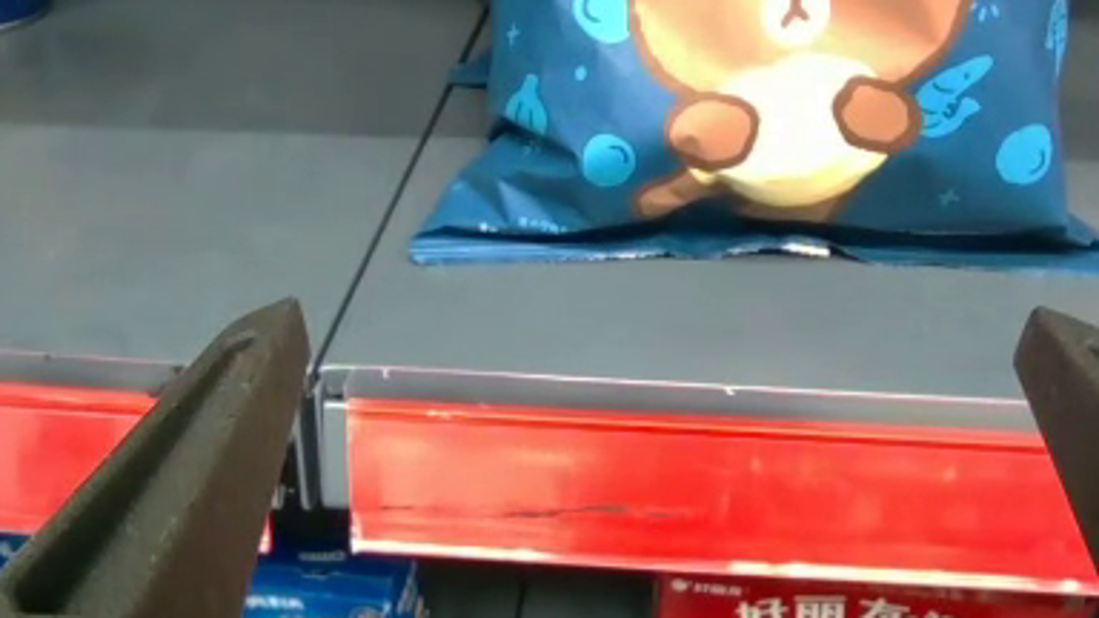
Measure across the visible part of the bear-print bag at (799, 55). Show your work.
Physical span: about 16.0 cm
Edges: (493, 52), (1062, 59)
Apparent span = sqrt((1062 - 493)^2 + (59 - 52)^2) = 569 px
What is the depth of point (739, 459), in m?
0.230
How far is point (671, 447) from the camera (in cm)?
23.1
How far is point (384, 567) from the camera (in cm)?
55.4
